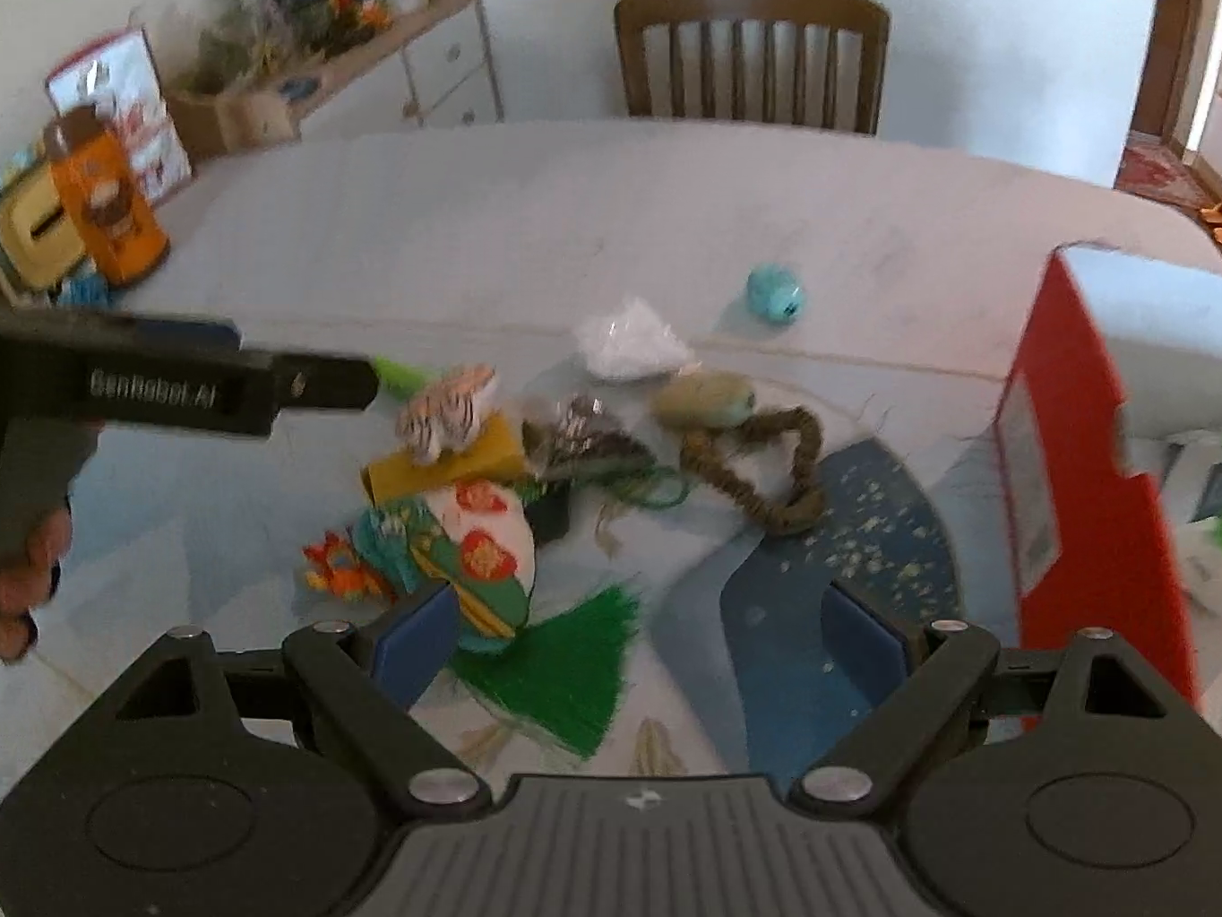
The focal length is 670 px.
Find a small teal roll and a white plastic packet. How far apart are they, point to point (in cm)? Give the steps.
Small teal roll: pixel (774, 293), depth ≈ 36.5 cm
White plastic packet: pixel (630, 342), depth ≈ 34.6 cm
Offset across the image ≈ 8.6 cm
Depth offset = 36.5 - 34.6 = 1.9 cm
Total distance = √(offset across the image² + depth offset²) = √(8.6² + 1.9²) = 8.8 cm
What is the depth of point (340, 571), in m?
0.270
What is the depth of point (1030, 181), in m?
0.476
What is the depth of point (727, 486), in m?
0.289
